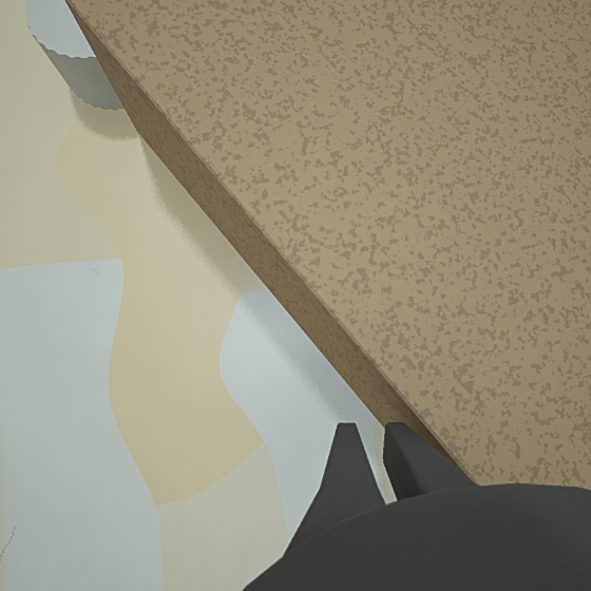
So which is further, the box at column 395, row 195 or the cap at column 70, row 52? Answer: cap
Say which is nearer to the lens: the surface at column 262, row 96 or the surface at column 75, row 83. Answer: surface at column 262, row 96
Which is at a greater distance from the camera, the surface at column 290, row 281 or the surface at column 136, row 261? Answer: surface at column 136, row 261
how far is the cap at column 70, row 52 from the box at column 395, row 195 in real life
Use mm. Answer: 151
What's the z-distance of the surface at column 504, row 176 from the camera (mm)? Answer: 107
is the surface at column 344, row 241 closer than 50 mm to the camera Answer: No.
how far is it the surface at column 75, row 83 to the surface at column 344, row 241
Use mm. Answer: 158
How far into the scene is the surface at column 542, row 258, counting from the camera (mm)? Answer: 103
